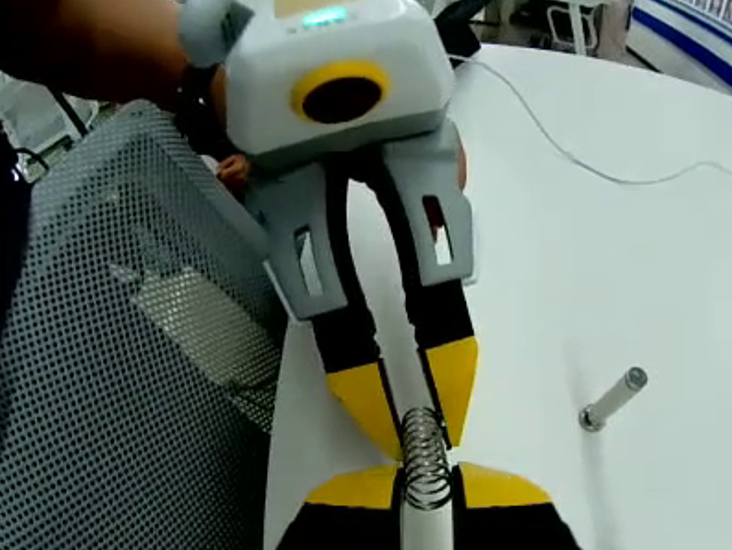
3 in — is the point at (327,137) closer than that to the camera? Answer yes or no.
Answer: No.
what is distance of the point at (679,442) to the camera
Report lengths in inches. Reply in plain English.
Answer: 6.4 in from the camera.
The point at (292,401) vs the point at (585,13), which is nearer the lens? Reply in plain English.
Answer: The point at (292,401) is closer to the camera.
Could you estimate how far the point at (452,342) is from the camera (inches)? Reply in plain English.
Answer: Roughly 5.5 in.
